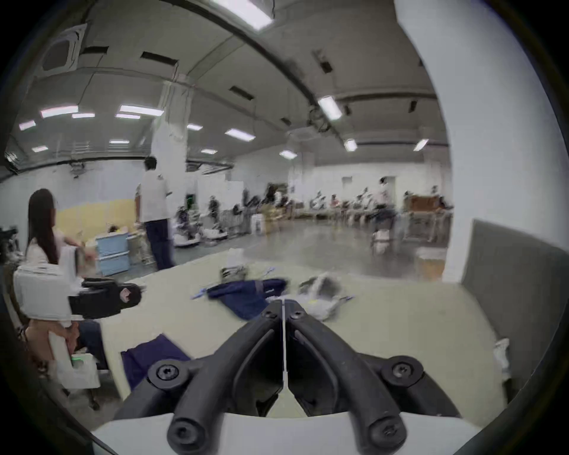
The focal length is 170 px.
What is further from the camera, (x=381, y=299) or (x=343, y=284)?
(x=343, y=284)

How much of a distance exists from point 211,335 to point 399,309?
786 mm

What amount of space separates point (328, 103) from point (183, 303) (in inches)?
188.88

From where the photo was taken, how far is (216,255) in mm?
1572

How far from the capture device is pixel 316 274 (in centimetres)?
106.1

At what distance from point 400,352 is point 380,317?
20.6cm

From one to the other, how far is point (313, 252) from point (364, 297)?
256.4cm

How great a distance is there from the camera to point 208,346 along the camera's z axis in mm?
452

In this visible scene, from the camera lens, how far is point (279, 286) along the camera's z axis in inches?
32.44

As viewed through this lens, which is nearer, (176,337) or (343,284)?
(176,337)

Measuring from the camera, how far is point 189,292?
82.5 centimetres

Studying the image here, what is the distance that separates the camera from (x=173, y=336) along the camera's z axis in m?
0.46

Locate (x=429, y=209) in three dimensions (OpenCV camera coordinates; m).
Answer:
(3.410, -0.434, 2.987)

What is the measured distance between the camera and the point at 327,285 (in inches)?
28.67

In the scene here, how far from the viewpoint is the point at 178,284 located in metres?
0.90

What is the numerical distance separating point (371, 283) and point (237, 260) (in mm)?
806

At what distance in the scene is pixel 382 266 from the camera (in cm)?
231.5

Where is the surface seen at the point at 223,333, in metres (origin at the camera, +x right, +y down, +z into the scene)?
(-0.227, 0.395, 0.523)

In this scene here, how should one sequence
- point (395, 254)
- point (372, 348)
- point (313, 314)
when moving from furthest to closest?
point (395, 254)
point (313, 314)
point (372, 348)

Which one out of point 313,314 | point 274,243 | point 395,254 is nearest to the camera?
point 313,314

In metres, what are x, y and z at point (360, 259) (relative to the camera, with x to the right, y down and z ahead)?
(1.319, 0.545, 2.719)

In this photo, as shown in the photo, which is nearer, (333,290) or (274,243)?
(333,290)

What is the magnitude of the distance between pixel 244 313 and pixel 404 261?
282.2cm
